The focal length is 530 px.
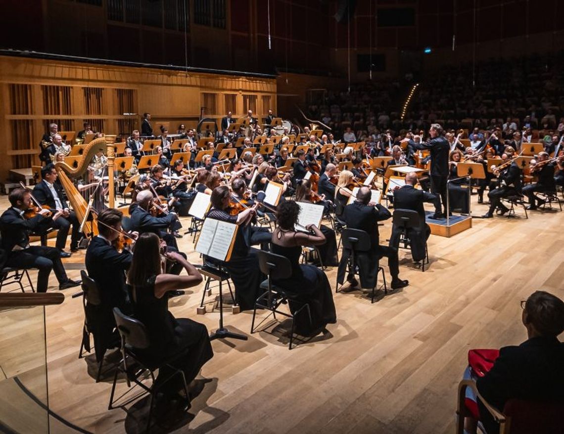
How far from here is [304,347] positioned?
181 inches

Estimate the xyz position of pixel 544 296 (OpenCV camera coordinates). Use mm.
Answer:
(1249, 380, 2516)

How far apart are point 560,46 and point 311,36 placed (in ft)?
31.8

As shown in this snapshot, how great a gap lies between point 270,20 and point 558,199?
46.1 ft

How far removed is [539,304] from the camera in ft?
8.11

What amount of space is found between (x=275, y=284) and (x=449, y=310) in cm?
190

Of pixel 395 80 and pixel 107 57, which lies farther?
pixel 395 80

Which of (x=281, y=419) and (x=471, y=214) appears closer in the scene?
(x=281, y=419)

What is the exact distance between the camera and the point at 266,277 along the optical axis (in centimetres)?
541

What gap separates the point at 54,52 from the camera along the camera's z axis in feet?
47.6

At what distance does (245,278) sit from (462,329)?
213 cm

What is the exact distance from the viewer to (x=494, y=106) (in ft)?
57.3

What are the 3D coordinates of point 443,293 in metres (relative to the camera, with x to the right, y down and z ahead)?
(1.78, 0.85, 5.85)

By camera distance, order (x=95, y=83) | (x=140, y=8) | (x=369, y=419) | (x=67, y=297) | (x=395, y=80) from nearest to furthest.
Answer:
(x=369, y=419), (x=67, y=297), (x=95, y=83), (x=140, y=8), (x=395, y=80)

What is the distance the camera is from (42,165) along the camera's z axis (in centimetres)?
1230

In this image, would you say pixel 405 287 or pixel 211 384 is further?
pixel 405 287

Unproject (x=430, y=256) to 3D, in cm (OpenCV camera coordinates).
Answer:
(204, 55, 728)

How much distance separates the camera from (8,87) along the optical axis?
40.7 feet

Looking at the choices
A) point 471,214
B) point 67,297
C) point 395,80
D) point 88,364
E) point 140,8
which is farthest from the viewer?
point 395,80

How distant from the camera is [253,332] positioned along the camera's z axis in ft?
16.0

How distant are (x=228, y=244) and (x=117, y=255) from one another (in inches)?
38.7

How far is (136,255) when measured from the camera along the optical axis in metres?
3.41

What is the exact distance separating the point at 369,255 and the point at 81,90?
35.7 feet
